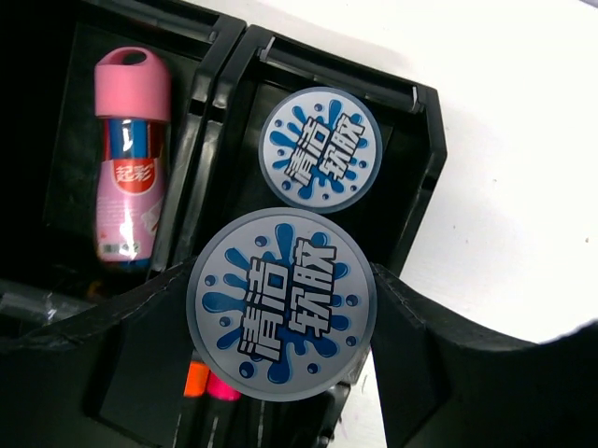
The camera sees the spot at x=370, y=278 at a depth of 122 mm.
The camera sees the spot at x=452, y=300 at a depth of 290 mm.
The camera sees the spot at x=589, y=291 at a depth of 293 mm.
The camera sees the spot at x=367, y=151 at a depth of 189 mm.
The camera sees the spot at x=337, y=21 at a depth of 242 mm.
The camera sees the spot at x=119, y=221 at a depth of 218 mm.
